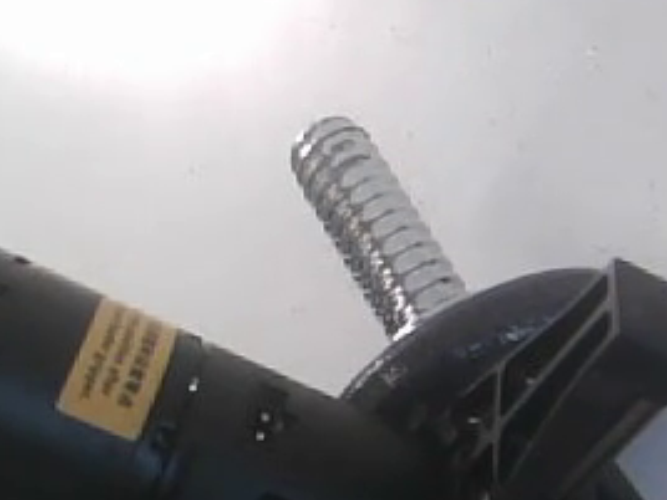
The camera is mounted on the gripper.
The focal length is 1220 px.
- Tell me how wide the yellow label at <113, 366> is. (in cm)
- 1.5 centimeters.
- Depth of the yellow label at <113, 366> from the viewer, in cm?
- 21.3 centimeters.
